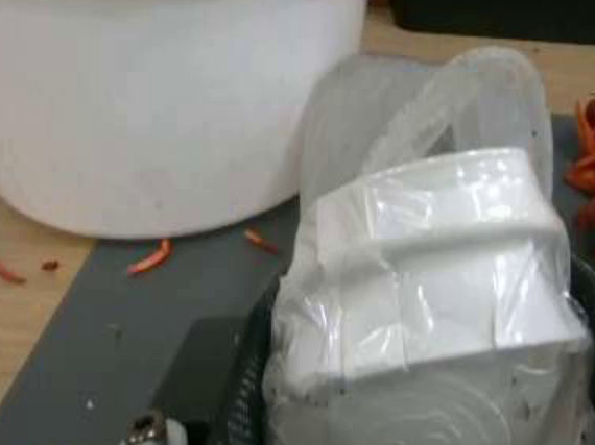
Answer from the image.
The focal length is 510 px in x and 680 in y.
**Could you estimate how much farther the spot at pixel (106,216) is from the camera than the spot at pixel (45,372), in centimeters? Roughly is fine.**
Approximately 4cm

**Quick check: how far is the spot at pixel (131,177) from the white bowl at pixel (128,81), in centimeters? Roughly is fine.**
Approximately 3cm

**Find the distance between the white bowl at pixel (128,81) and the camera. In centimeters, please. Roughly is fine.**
Approximately 18cm

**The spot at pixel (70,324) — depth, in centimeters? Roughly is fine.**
Approximately 20cm

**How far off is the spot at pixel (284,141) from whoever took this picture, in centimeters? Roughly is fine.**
Approximately 22cm

